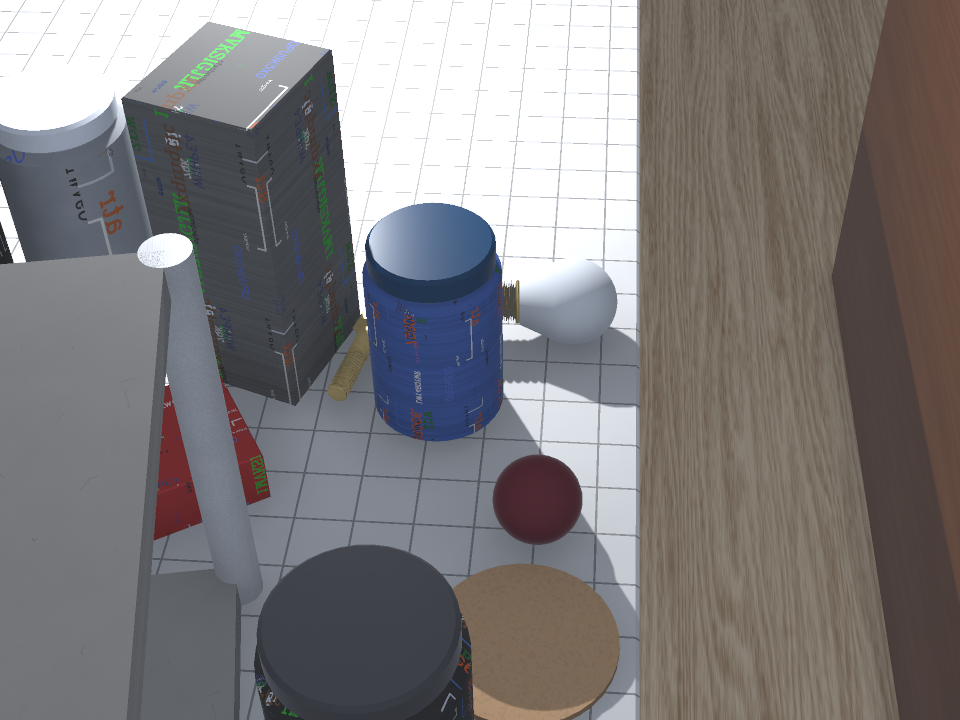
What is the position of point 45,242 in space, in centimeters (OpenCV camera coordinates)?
(-24.4, -6.6, 78.0)

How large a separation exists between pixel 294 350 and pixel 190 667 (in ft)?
0.63

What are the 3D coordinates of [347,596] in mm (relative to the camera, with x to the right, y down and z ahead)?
(-50, 89, 522)

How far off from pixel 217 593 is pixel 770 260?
1371 mm

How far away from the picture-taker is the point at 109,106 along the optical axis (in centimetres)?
75.2

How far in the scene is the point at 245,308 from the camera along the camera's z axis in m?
0.74

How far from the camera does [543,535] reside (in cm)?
67.8

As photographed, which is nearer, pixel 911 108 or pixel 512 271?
pixel 512 271

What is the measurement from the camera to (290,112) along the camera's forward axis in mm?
677

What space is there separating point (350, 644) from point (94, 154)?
1.187 ft

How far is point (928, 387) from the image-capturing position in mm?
1329

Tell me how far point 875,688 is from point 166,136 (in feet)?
3.36

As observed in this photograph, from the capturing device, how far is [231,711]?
2.019ft

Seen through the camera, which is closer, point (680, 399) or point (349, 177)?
point (349, 177)

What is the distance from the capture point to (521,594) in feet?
2.21

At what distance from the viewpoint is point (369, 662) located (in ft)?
1.64

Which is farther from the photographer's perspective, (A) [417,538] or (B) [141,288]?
(A) [417,538]
